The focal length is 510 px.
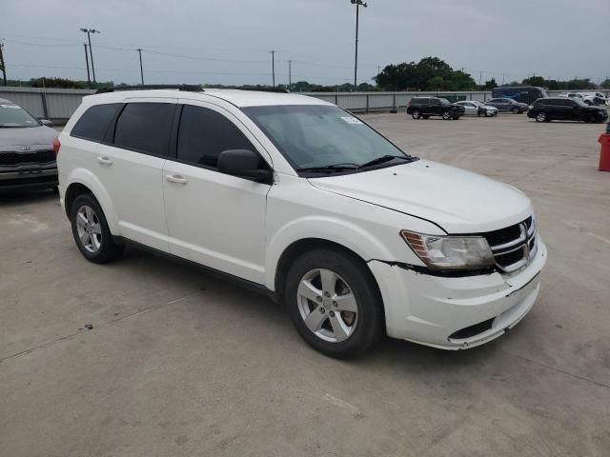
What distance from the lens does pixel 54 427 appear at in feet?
9.01

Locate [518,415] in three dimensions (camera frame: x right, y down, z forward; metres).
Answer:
(1.20, 1.05, 2.85)

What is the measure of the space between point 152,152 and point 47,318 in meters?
1.61

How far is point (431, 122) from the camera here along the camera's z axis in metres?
33.0

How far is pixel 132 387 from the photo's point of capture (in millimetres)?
3123

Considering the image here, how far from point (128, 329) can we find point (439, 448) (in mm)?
2433

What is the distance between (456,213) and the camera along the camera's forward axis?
119 inches

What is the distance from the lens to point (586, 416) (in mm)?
2832

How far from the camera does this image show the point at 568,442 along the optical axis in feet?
8.61

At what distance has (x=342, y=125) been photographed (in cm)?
438

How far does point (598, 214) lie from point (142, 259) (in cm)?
653

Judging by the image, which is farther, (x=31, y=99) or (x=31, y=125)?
(x=31, y=99)

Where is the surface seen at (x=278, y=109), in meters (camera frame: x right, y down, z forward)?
(-0.21, -0.96, 4.07)

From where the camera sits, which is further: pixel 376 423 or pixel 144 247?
pixel 144 247

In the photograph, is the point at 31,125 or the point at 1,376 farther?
the point at 31,125

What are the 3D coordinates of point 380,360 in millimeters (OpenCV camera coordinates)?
(513, 893, 3426)

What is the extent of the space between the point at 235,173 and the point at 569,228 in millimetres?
5262

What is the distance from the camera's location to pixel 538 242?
3811mm

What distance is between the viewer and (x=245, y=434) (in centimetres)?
269

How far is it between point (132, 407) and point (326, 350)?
126 cm

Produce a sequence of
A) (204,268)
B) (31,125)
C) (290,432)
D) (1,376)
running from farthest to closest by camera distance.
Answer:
(31,125), (204,268), (1,376), (290,432)

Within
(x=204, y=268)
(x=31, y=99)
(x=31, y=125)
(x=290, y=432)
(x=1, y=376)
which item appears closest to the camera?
(x=290, y=432)

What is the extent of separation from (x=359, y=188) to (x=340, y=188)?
124mm
